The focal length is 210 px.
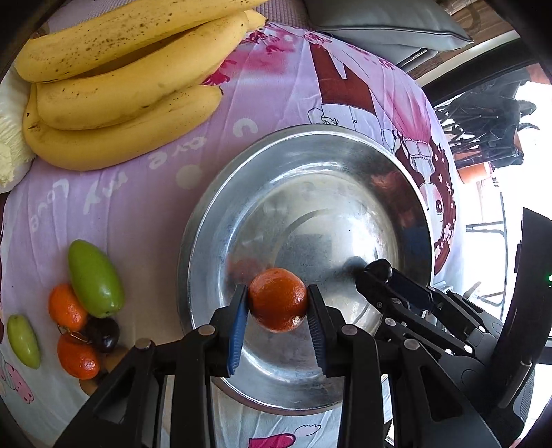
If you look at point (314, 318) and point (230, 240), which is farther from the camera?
point (230, 240)

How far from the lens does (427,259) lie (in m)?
0.18

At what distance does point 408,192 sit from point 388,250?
6.3 centimetres

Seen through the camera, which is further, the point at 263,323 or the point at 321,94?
the point at 321,94

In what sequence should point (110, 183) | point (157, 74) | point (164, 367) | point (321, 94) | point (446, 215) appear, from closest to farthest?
1. point (164, 367)
2. point (157, 74)
3. point (110, 183)
4. point (321, 94)
5. point (446, 215)

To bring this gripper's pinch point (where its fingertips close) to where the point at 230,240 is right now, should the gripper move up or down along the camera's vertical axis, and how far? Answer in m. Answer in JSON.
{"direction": "up", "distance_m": 0.032}

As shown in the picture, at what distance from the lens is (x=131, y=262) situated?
12.4 centimetres

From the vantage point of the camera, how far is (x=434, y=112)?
275 mm

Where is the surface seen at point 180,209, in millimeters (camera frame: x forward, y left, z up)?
(136, 66, 19)

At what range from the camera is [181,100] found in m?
0.12

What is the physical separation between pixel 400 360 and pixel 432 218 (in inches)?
9.36

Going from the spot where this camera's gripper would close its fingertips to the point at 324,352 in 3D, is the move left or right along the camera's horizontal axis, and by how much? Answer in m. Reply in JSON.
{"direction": "right", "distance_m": 0.019}

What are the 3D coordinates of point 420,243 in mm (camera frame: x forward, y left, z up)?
(185, -152, -7)

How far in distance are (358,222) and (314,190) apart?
0.05 m

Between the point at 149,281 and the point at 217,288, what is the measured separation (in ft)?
0.16

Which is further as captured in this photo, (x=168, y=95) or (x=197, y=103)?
(x=197, y=103)

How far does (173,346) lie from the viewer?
7.1 cm

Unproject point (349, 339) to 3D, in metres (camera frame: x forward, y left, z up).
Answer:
(0.071, -0.029, -0.039)

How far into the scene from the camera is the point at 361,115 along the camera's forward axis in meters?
0.20

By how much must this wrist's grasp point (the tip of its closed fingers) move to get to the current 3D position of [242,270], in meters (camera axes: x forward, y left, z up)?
(0.019, 0.023, 0.011)

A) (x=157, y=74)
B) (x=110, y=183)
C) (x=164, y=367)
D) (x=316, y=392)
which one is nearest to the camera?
(x=164, y=367)

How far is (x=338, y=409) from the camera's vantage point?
16.9 cm

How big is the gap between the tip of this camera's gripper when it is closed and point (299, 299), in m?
0.03

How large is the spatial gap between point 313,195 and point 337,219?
1.22 inches

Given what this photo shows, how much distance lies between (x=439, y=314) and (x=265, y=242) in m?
0.16

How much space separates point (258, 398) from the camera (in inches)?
4.80

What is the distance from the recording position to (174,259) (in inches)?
5.27
